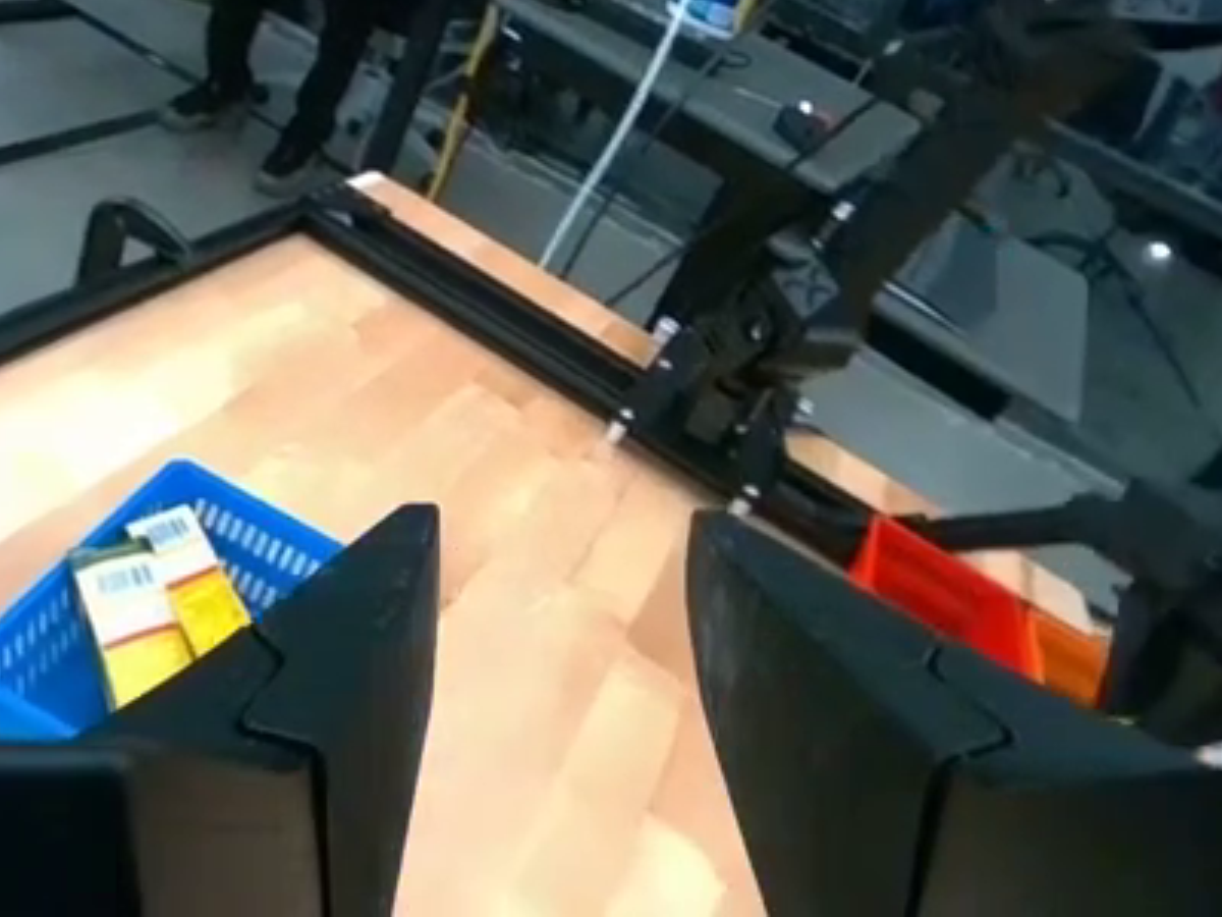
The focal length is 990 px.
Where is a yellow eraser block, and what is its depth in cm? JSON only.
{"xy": [123, 585], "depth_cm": 40.9}
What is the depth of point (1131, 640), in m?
0.45
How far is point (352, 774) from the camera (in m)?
0.07
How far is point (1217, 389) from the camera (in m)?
3.15
